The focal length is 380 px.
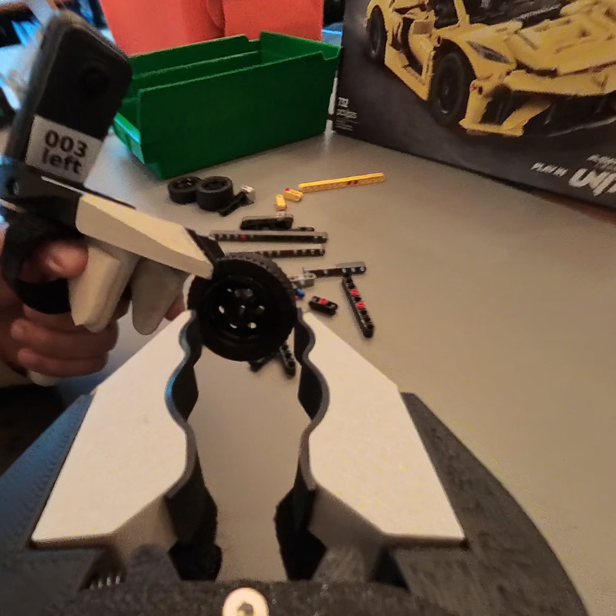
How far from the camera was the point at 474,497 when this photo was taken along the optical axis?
2.76 inches

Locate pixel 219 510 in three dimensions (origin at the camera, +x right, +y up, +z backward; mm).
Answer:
(-48, -110, -185)

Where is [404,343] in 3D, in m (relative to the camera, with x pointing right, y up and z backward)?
(0.067, -0.029, -0.286)

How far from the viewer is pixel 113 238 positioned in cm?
14.5

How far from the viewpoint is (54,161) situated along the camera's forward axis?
221 millimetres

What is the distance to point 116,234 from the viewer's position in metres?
0.14

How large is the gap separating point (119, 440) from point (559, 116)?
49.5 cm

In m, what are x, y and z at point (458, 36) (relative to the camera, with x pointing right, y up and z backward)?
(0.148, 0.275, -0.461)

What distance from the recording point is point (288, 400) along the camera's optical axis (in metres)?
0.24

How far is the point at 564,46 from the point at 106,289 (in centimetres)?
45.6

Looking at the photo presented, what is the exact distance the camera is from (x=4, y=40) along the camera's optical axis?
234.2 centimetres

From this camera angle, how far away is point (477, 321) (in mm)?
306

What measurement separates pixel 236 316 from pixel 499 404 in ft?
0.61

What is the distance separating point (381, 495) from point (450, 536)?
0.01m

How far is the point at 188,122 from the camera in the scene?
475mm

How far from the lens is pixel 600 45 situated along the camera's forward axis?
0.39m

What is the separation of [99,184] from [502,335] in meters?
0.50
